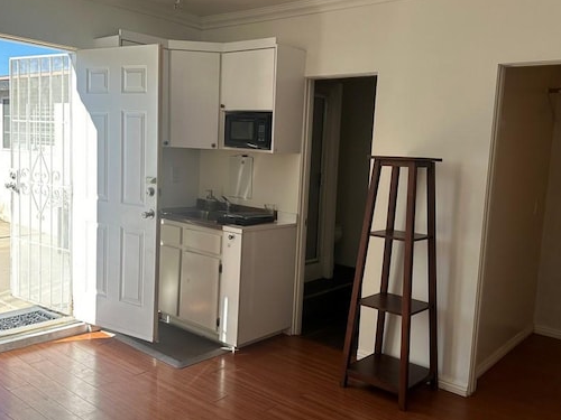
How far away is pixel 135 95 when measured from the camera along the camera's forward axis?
3496mm

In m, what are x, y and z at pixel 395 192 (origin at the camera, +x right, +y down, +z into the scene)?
(0.72, -0.11, 3.25)

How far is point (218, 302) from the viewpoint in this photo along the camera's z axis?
381 centimetres

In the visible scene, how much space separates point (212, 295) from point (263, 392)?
942mm

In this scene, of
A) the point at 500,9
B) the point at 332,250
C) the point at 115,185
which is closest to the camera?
the point at 500,9

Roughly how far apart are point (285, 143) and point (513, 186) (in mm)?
1655

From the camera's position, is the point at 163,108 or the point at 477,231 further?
the point at 163,108

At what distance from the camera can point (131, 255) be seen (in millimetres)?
3630

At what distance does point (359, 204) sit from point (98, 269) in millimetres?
2920

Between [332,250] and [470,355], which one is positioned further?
[332,250]

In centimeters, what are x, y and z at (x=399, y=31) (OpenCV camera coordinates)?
(78, -117, 340)

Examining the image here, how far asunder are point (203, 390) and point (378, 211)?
1636 millimetres

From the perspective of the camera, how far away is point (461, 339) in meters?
3.23

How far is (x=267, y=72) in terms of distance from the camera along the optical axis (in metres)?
3.75

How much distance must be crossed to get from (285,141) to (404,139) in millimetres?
888

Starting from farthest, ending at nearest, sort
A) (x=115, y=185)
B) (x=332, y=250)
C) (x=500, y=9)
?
(x=332, y=250) → (x=115, y=185) → (x=500, y=9)

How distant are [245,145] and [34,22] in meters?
1.63

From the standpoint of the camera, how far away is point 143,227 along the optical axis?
3548 millimetres

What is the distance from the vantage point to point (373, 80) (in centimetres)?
530

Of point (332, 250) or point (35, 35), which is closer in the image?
point (35, 35)

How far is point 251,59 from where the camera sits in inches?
150

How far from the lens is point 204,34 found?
4538 mm

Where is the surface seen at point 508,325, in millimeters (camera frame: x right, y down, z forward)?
(1770, 896, 4036)
